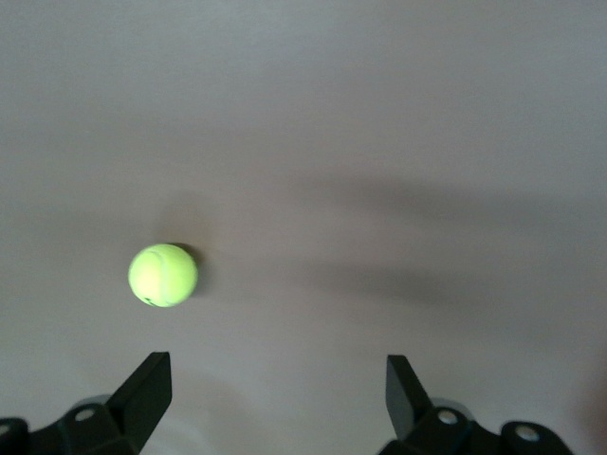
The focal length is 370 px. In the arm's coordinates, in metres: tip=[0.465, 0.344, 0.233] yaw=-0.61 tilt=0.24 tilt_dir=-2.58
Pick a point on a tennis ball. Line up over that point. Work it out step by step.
Tennis ball: pixel (163, 274)
Going straight down, the gripper lands at: (313, 211)
Offset right in the picture ~ -0.147 m
Offset up in the picture ~ -0.052 m
Picture right, in the arm's axes = (cos(yaw), sin(yaw)) = (cos(-0.61), sin(-0.61)) = (0.820, -0.573)
Picture up, in the arm's axes = (-sin(yaw), cos(yaw)) = (0.573, 0.820)
Move = offset right * picture right + offset up * picture up = -0.147 * (0.820, -0.573) + (-0.052) * (0.573, 0.820) = (-0.150, 0.042) m
Goal = tip + move = (0.465, 0.344) + (-0.150, 0.042) = (0.315, 0.386) m
Distance to move = sqrt((-0.150)**2 + 0.042**2) = 0.156 m
Lined up already (within 0.02 m)? 0.156 >= 0.02, so no
